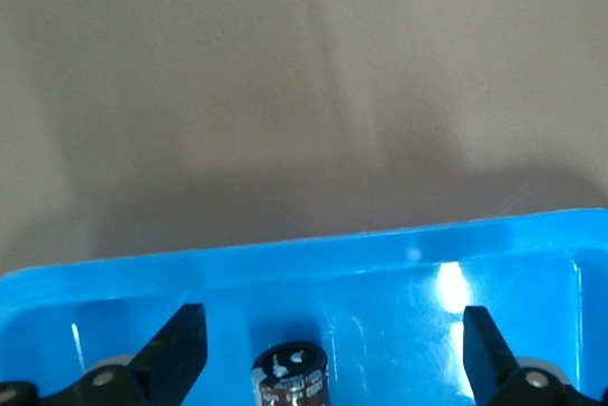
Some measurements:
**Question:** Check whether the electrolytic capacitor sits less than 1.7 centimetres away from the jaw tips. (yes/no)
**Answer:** No.

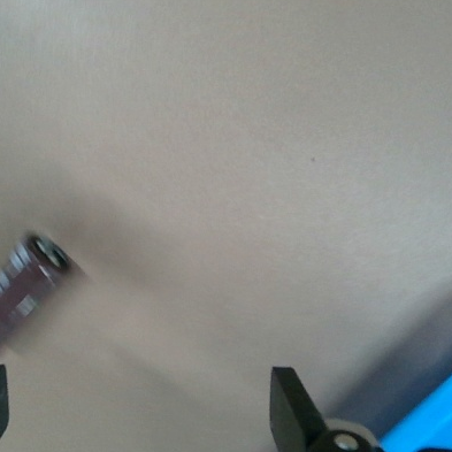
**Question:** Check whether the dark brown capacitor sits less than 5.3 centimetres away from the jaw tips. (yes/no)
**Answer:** No.

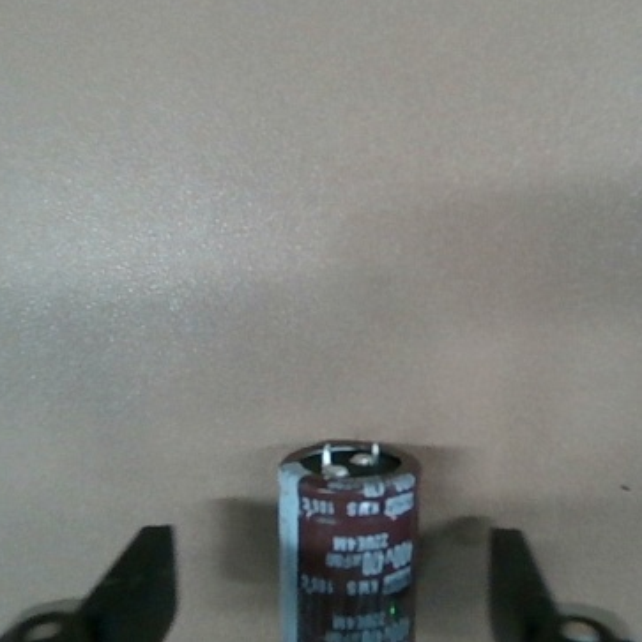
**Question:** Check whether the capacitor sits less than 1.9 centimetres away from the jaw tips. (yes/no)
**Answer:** No.

